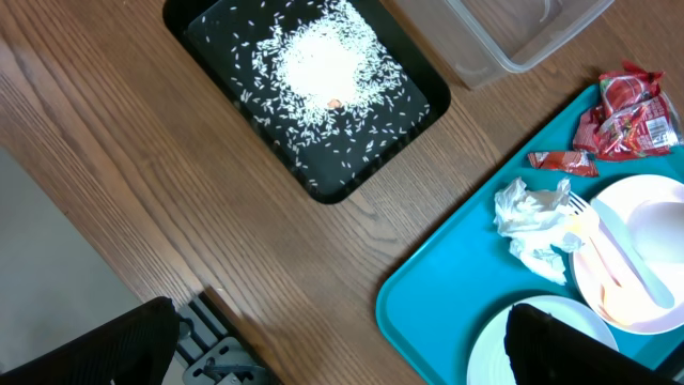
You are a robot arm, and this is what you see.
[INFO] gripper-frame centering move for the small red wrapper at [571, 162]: 26.0 centimetres to the right / 6.8 centimetres down
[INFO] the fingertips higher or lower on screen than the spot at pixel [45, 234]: lower
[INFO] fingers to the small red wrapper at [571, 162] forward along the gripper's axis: 29.8 centimetres
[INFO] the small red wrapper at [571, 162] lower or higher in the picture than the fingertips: higher
